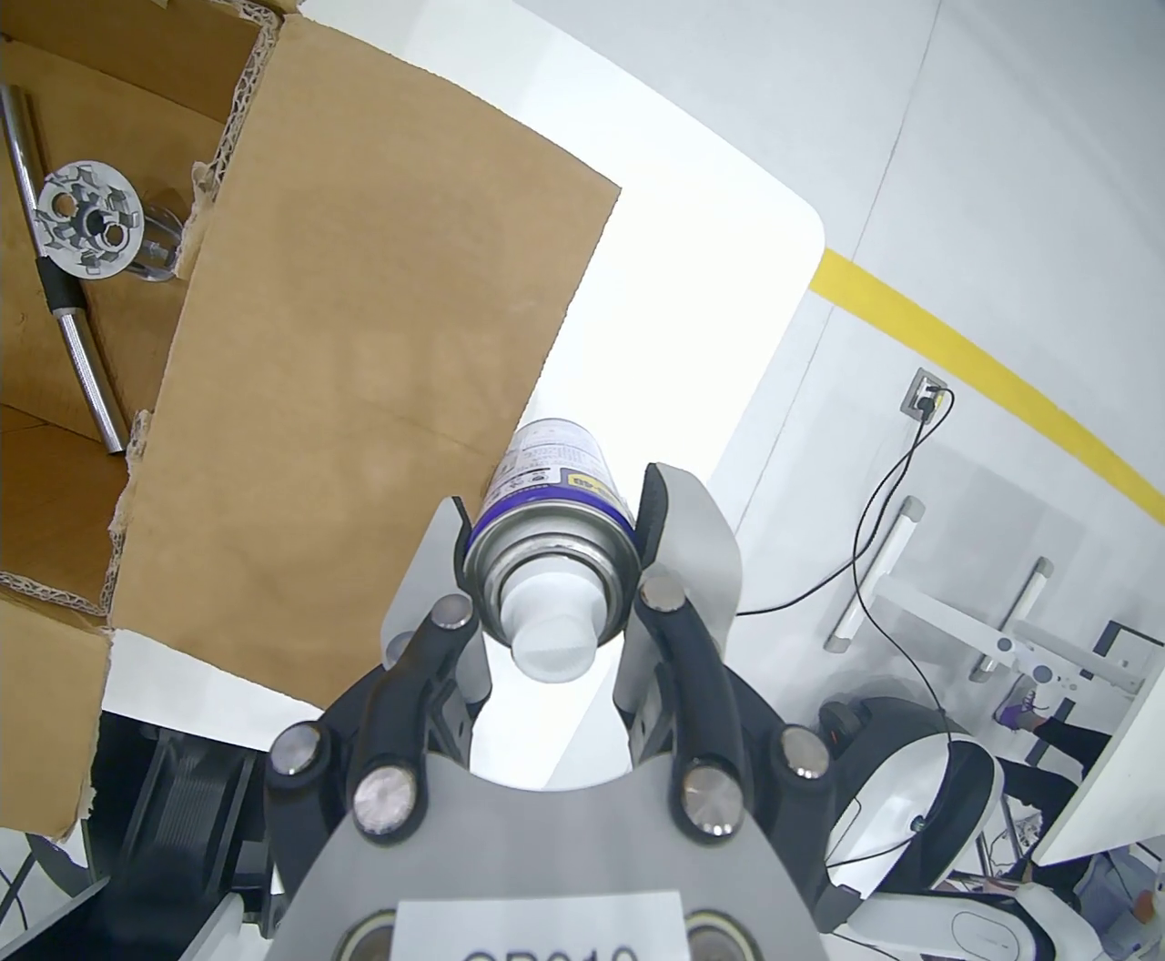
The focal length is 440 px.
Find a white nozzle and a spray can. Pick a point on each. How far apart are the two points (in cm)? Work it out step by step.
White nozzle: at (552, 601), depth ≈ 9.1 cm
Spray can: at (552, 559), depth ≈ 9.7 cm
Gap in the image plane ≈ 0.8 cm
Depth gap = 9.7 − 9.1 = 0.6 cm
Distance = √(gap in the image plane² + depth gap²) = √(0.8² + 0.6²) = 1.0 cm
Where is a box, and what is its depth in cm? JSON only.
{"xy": [386, 248], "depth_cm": 15.3}
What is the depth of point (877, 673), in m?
1.319
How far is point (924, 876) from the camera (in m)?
1.123
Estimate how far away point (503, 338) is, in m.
0.165
